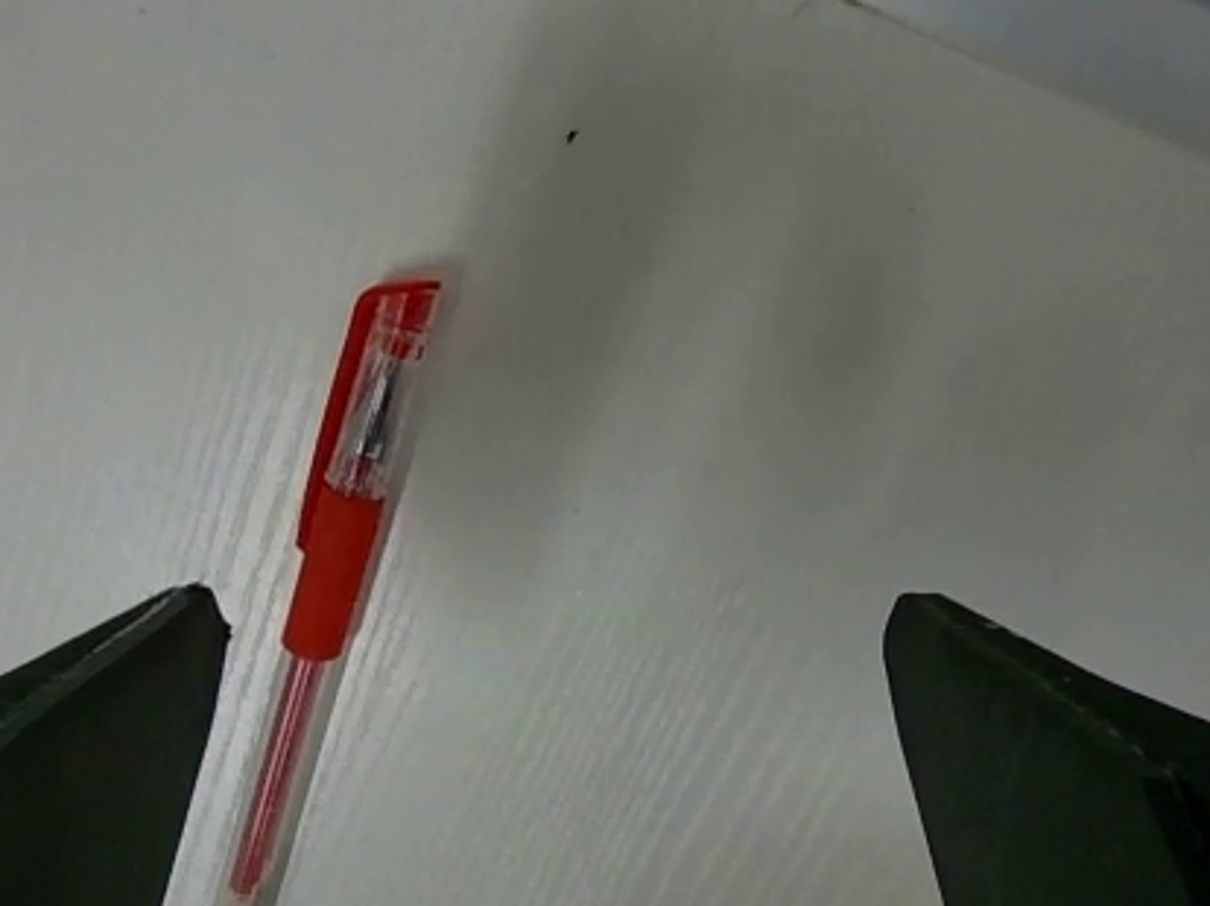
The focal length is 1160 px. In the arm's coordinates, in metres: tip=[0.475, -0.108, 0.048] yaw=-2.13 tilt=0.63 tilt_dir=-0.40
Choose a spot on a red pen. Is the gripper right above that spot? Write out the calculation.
Red pen: at (355, 477)
Where the gripper would land: (584, 521)
Error right in the image ≈ -0.038 m
Error up in the image ≈ 0.007 m
Image right, in the arm's axes = (cos(yaw), sin(yaw)) = (cos(-2.13), sin(-2.13)) = (-0.531, -0.848)
Image up, in the arm's axes = (-sin(yaw), cos(yaw)) = (0.848, -0.531)
Move = error right * image right + error up * image up = -0.038 * (-0.531, -0.848) + 0.007 * (0.848, -0.531) = (0.026, 0.029) m
New position = tip + move = (0.475, -0.108) + (0.026, 0.029) = (0.501, -0.079) m
Distance to move = sqrt(0.026^2 + 0.029^2) = 0.039 m
Lined up (within 0.02 m)? 0.039 >= 0.02, so no
